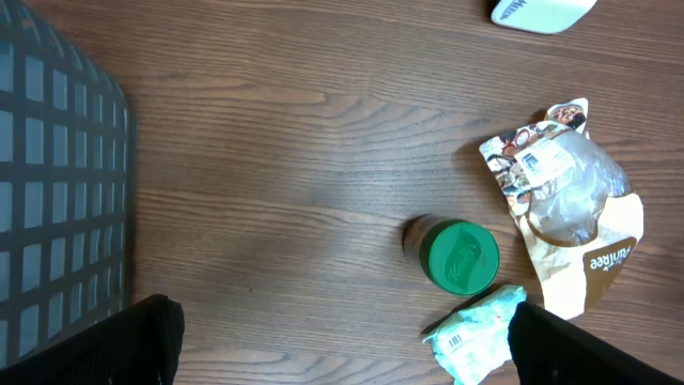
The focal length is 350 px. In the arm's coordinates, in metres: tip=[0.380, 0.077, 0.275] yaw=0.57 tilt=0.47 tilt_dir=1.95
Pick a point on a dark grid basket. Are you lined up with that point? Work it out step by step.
Dark grid basket: at (67, 123)
Going straight down, the gripper lands at: (317, 225)
Gap right in the image ≈ -0.164 m
Gap up in the image ≈ 0.077 m
Image right, in the arm's axes = (cos(yaw), sin(yaw)) = (cos(0.57), sin(0.57)) = (0.842, 0.540)
Image up, in the arm's axes = (-sin(yaw), cos(yaw)) = (-0.540, 0.842)
Move = gap right · image right + gap up · image up = -0.164 · (0.842, 0.540) + 0.077 · (-0.540, 0.842) = (-0.180, -0.024) m
New position = tip + move = (0.380, 0.077) + (-0.180, -0.024) = (0.200, 0.053) m
Distance to move = √((-0.180)² + (-0.024)²) = 0.182 m
Lined up (within 0.02 m)? 0.182 ≥ 0.02, so no
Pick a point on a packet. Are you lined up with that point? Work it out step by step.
Packet: at (575, 208)
Going straight down, the gripper lands at: (317, 225)
Gap right in the image ≈ 0.267 m
Gap up in the image ≈ 0.022 m
Image right, in the arm's axes = (cos(yaw), sin(yaw)) = (cos(0.57), sin(0.57)) = (0.842, 0.540)
Image up, in the arm's axes = (-sin(yaw), cos(yaw)) = (-0.540, 0.842)
Move = gap right · image right + gap up · image up = 0.267 · (0.842, 0.540) + 0.022 · (-0.540, 0.842) = (0.213, 0.163) m
New position = tip + move = (0.380, 0.077) + (0.213, 0.163) = (0.593, 0.240) m
Distance to move = √(0.213² + 0.163²) = 0.268 m
Lined up (within 0.02 m)? 0.268 ≥ 0.02, so no
